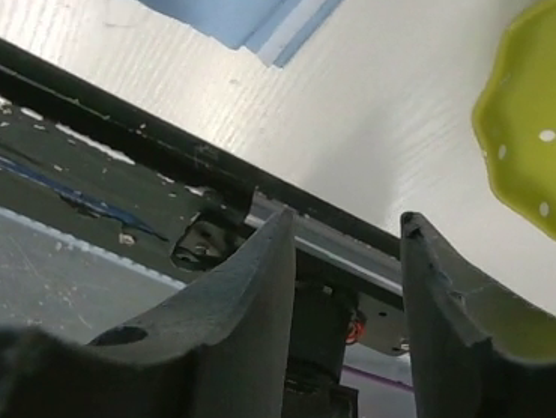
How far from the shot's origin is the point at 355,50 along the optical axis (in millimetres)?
261

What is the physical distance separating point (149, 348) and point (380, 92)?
0.744 ft

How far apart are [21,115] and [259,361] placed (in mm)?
308

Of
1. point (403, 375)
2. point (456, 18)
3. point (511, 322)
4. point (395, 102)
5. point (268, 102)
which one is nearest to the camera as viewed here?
point (511, 322)

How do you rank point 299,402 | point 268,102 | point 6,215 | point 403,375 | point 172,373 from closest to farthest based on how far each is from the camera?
point 172,373 → point 268,102 → point 299,402 → point 6,215 → point 403,375

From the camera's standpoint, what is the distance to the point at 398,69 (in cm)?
26.3

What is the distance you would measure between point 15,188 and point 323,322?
22.2 cm

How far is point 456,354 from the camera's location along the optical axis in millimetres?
70

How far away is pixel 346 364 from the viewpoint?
0.521 m

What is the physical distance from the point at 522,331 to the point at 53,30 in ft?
0.933

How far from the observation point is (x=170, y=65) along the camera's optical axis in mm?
297

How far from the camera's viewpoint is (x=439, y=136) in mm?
290

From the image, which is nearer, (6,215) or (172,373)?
(172,373)

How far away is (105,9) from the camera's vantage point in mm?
279

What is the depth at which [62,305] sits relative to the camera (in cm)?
55.1

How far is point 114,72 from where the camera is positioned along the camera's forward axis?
31.1cm

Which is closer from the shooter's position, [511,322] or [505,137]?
[511,322]

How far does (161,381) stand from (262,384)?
50 mm

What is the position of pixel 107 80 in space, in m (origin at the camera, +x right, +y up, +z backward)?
(-0.089, 0.068, -0.317)

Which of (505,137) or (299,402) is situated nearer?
(505,137)

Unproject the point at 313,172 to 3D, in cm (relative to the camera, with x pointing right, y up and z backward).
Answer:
(2.1, 2.1, -33.6)

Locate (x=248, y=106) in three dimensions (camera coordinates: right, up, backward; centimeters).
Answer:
(-1.5, 5.4, -30.6)

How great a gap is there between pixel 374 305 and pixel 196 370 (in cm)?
38.4
